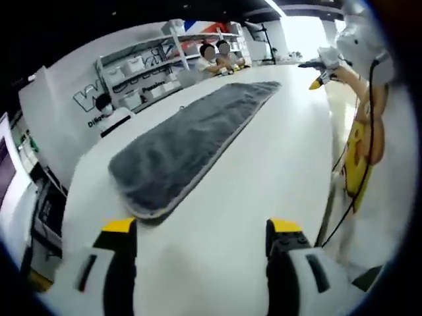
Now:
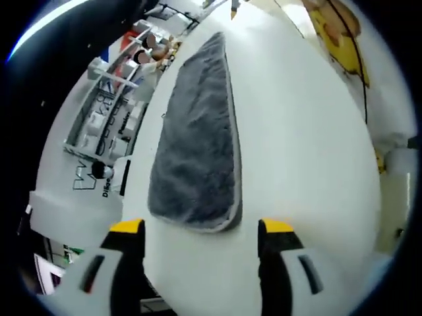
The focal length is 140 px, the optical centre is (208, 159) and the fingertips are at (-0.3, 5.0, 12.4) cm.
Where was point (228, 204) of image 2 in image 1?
[160, 206]
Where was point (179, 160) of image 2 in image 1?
[159, 147]
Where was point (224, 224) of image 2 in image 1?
[146, 216]
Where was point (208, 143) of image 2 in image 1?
[188, 153]
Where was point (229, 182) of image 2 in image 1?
[175, 191]
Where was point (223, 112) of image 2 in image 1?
[219, 141]
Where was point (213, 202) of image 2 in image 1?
[153, 195]
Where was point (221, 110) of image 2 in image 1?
[219, 138]
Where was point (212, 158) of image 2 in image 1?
[180, 166]
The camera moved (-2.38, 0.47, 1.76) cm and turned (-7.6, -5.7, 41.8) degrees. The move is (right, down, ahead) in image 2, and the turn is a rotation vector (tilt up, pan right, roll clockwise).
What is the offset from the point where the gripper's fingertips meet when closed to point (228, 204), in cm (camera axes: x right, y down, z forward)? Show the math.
In image 1: (160, 206)
Lens distortion: too large to triangulate
Depth ≈ 17.6 cm
Right of the camera ≈ 2.6 cm
Down from the camera ≈ 6.0 cm
From the fingertips = (right, down, depth) - fingertips = (2.6, 6.0, 17.6) - (-0.3, 5.0, 12.4) = (2.9, 1.0, 5.2) cm
Is that point where the fingertips would close? no
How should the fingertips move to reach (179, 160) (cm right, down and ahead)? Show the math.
In image 1: (159, 147)
Lens distortion: small
Corrected for the turn = (159, 147) rotated by (7.6, 5.7, -41.8) degrees = (171, 161)
Shift in x = 171 - 179 = -8 px, too small to triangulate
Depth ≈ 30.6 cm
Right of the camera ≈ -6.6 cm
Down from the camera ≈ 0.2 cm
From the fingertips = (right, down, depth) - fingertips = (-6.6, 0.2, 30.6) - (-0.3, 5.0, 12.4) = (-6.3, -4.8, 18.2) cm
Is that point where the fingertips would close? no
